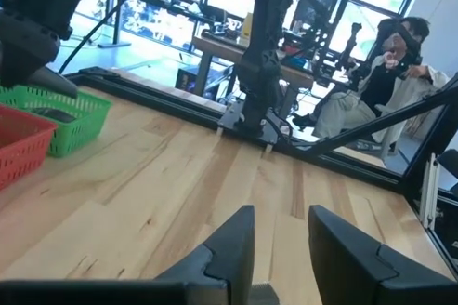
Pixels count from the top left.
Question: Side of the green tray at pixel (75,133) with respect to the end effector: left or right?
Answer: left

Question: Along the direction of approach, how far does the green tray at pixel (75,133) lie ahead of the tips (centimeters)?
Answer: 28.7

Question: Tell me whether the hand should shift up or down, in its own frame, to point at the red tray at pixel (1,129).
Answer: down

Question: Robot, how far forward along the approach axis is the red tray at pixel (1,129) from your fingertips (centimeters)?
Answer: 25.1

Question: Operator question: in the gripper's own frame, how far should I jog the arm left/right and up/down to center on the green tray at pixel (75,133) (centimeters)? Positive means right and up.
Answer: [-25.3, -4.6]

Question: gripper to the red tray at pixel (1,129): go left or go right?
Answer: left

